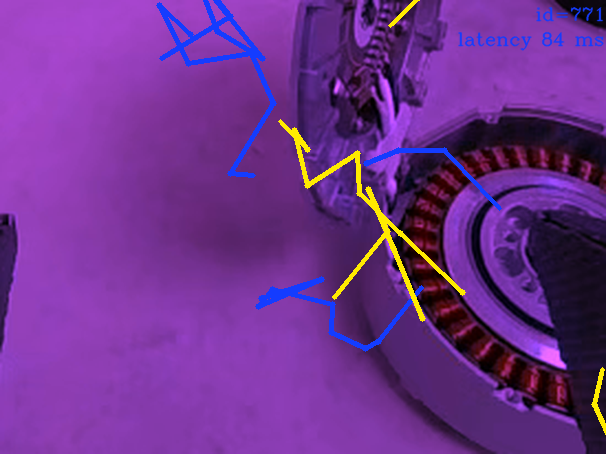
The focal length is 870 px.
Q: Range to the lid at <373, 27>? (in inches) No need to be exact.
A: 7
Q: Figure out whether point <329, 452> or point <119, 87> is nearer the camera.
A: point <329, 452>
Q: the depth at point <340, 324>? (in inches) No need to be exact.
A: 8
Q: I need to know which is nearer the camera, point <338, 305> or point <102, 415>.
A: point <102, 415>
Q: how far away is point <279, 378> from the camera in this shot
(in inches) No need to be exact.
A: 8
